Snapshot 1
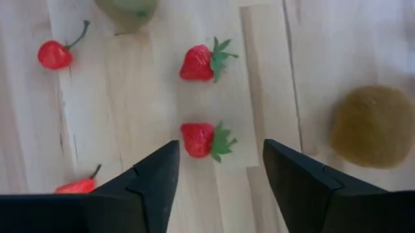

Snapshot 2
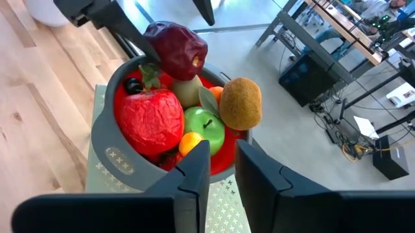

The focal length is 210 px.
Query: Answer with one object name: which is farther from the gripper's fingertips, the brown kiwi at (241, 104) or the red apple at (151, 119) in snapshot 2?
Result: brown kiwi
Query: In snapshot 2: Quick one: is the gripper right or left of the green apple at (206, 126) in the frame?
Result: right
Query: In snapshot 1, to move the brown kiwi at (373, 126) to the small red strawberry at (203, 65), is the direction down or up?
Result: up
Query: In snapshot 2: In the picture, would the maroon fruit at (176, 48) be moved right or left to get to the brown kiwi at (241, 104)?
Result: right
